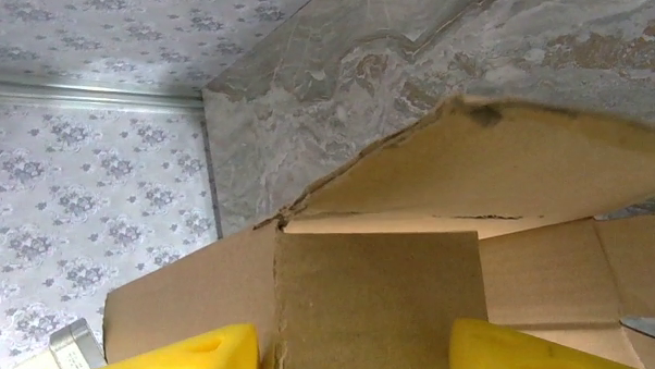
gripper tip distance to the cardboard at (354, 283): 13 mm
